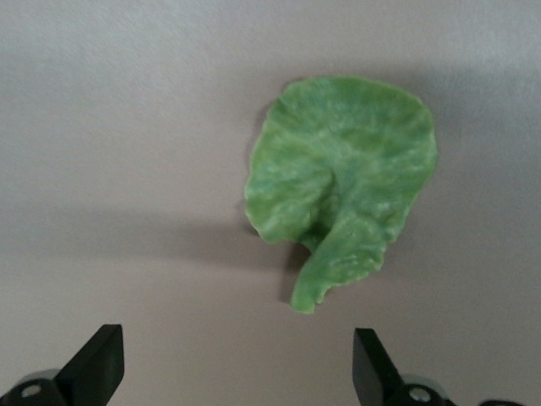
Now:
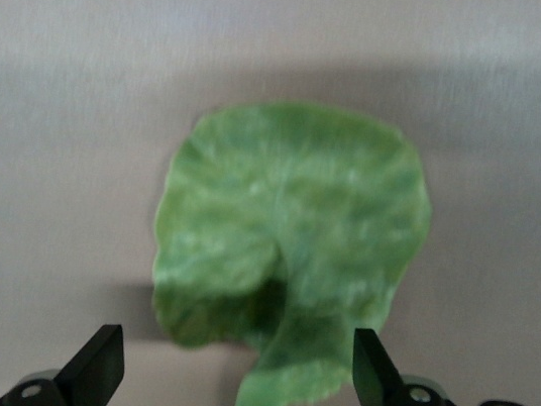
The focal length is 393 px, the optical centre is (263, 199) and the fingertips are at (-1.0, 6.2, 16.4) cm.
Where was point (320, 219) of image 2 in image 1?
[363, 156]
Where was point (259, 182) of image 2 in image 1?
[325, 129]
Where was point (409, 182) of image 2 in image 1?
[424, 132]
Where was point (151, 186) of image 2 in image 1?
[250, 130]
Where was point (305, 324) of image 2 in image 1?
[347, 229]
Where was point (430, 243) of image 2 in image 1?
[435, 177]
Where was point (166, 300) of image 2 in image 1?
[253, 208]
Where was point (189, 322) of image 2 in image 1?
[269, 224]
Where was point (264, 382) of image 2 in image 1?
[316, 269]
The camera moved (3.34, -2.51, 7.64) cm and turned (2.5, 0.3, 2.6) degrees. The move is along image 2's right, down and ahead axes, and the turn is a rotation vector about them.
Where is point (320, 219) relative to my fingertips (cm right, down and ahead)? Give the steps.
Match in image 1: (363, 156)
Lens distortion: small
Without the rotation = (363, 156) rotated by (-2.5, -0.3, -2.6) degrees = (359, 169)
Disparity in y = 169 − 219 = -50 px
Pixels from centre = 169 − 199 = -30 px
Depth = (focal length × move down − pixels from centre × move ahead) / disparity = (393 × (-2.51) − (-30) × 7.64) / (-50) = (-986.43 − (-229.2)) / (-50) = -757.23 / (-50) = 15.1 cm
Right of the camera = (x − centre x) × depth / focal length = (320 − 263) × 15.1 / 393 = 2.2 cm
Down from the camera = (y − centre y) × depth / focal length = (219 − 199) × 15.1 / 393 = 0.8 cm
From the fingertips = (right, down, depth) − fingertips = (2.2, 0.8, 15.1) − (-1.0, 6.2, 16.4) = (3.2, -5.4, -1.3) cm
If I closed now, would that point be between the fingertips? no
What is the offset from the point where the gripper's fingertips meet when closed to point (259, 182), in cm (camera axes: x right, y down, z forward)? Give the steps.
Match in image 1: (325, 129)
Lens distortion: small
Without the rotation = (325, 129) rotated by (-2.5, -0.3, -2.6) degrees = (320, 144)
Disparity in x = 320 − 259 = 61 px
Pixels from centre = 320 − 263 = 57 px
Depth = (focal length × move right − pixels from centre × move ahead) / disparity = (393 × 3.34 − 57 × 7.64) / 61 = (1312.62 − 435.48) / 61 = 877.14 / 61 = 14.4 cm
Right of the camera = (x − centre x) × depth / focal length = (259 − 263) × 14.4 / 393 = -0.1 cm
Down from the camera = (y − centre y) × depth / focal length = (182 − 199) × 14.4 / 393 = -0.6 cm
From the fingertips = (right, down, depth) − fingertips = (-0.1, -0.6, 14.4) − (-1.0, 6.2, 16.4) = (0.9, -6.8, -2.0) cm
If I closed now, would that point be between the fingertips? no
